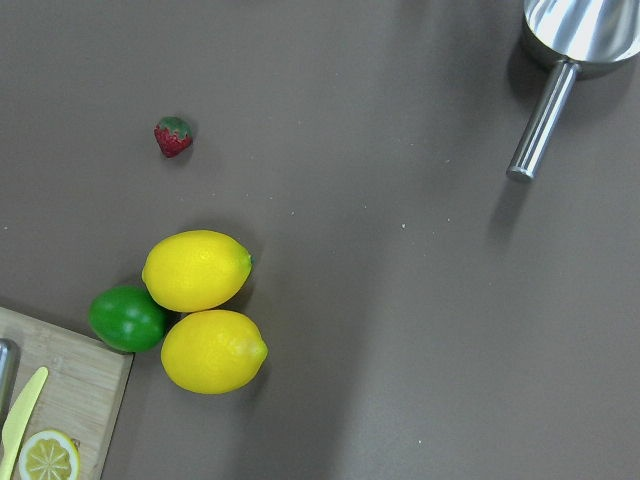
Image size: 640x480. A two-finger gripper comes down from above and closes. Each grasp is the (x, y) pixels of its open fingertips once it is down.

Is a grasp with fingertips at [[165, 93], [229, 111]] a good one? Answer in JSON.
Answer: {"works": false, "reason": "misses"}

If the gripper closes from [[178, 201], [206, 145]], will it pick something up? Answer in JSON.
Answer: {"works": false, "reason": "misses"}

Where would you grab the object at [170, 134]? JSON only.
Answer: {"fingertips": [[162, 166], [195, 114]]}

